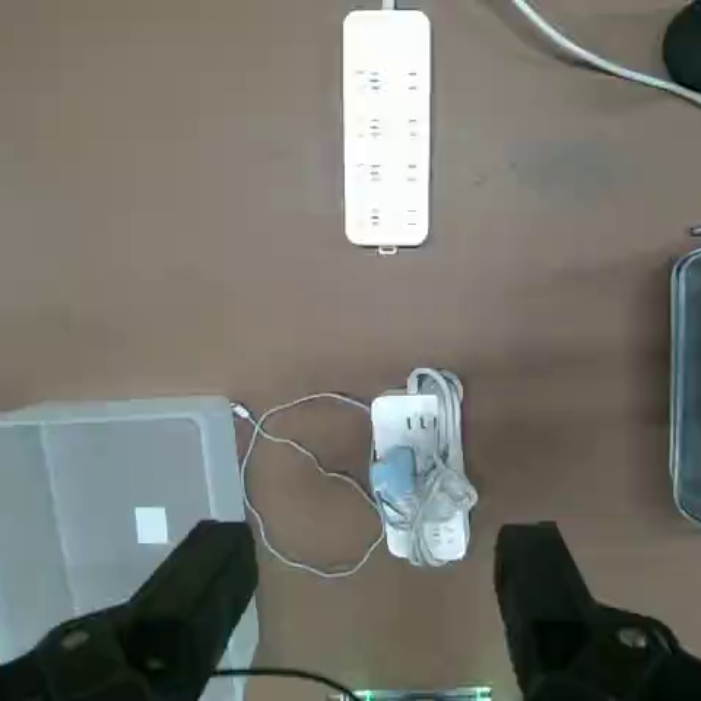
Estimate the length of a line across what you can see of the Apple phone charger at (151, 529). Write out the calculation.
Physical span ≈ 4.4 cm
Endpoints: (151, 507), (151, 544)
Apparent span = 544 − 507 = 37 px
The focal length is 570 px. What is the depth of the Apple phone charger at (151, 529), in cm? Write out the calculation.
Depth = focal length × physical span ÷ apparent span = 570 × 4.4 ÷ 37 = 67.8 cm
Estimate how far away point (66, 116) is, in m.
0.555
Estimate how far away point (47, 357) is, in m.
0.603
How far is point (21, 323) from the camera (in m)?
0.596
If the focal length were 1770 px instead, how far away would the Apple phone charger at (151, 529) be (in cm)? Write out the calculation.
Depth = focal length × physical span ÷ apparent span = 1770 × 4.4 ÷ 37 = 210.5 cm
